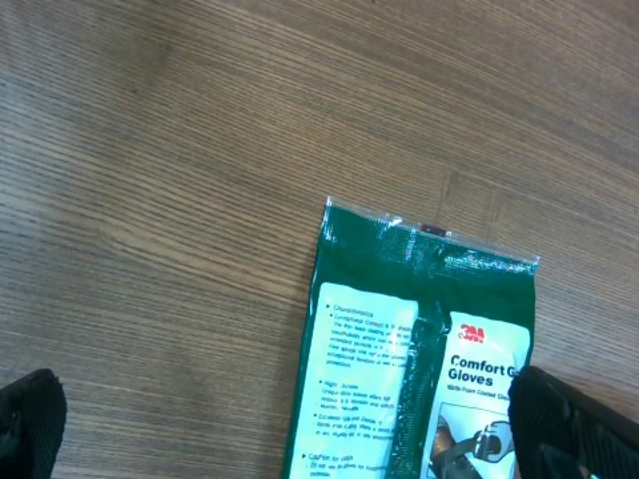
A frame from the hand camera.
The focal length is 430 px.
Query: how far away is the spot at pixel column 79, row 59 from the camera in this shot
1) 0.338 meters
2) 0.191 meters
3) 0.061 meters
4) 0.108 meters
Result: 2)
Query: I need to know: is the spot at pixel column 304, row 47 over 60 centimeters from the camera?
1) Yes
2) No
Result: 2)
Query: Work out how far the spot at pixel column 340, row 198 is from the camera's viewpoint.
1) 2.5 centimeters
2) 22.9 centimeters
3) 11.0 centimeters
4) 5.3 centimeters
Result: 2)
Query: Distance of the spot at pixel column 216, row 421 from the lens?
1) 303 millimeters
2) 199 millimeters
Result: 2)
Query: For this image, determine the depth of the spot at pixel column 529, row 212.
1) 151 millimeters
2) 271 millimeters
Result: 2)
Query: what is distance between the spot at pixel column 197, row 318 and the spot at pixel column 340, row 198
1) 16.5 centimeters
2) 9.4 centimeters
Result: 2)
